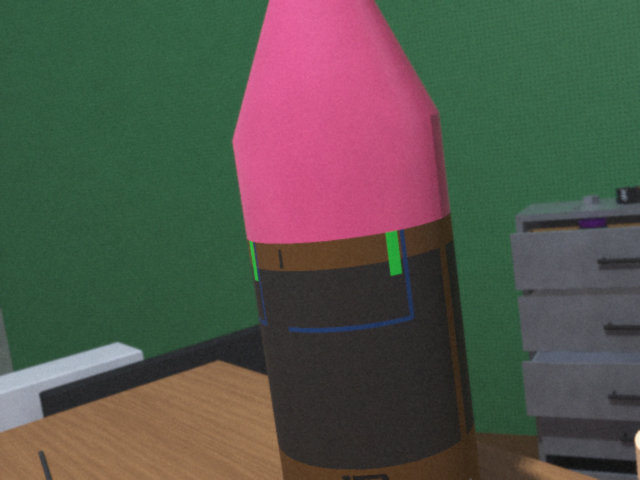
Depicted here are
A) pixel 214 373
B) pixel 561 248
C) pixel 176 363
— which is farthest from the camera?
pixel 561 248

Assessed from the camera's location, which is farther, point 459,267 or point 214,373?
point 459,267

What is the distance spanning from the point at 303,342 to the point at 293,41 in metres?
0.10

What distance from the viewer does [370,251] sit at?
0.26 meters

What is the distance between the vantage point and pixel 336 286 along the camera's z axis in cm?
26.5

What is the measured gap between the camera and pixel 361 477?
0.28m

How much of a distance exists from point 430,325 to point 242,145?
3.52 inches

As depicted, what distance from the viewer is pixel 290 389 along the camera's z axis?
0.28 metres

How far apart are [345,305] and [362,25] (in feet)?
0.31

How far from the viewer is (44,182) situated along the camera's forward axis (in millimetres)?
3395

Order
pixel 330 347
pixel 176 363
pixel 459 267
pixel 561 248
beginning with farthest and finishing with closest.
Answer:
pixel 459 267
pixel 561 248
pixel 176 363
pixel 330 347

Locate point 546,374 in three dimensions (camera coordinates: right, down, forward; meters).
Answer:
(0.543, 0.322, 1.923)

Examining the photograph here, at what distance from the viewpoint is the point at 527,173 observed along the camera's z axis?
97.57 inches

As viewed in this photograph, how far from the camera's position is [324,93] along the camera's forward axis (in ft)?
0.85

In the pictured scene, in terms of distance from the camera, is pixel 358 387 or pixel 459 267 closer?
pixel 358 387

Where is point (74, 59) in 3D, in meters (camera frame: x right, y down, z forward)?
(-0.978, -0.719, 3.194)

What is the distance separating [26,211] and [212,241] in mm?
964

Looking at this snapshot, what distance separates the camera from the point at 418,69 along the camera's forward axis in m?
2.57

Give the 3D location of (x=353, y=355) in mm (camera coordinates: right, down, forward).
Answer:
(11, 39, 268)

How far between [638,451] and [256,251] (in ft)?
0.48

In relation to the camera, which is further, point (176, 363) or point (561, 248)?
point (561, 248)

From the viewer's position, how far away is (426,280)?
0.27 metres

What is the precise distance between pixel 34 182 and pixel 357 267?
3398 millimetres
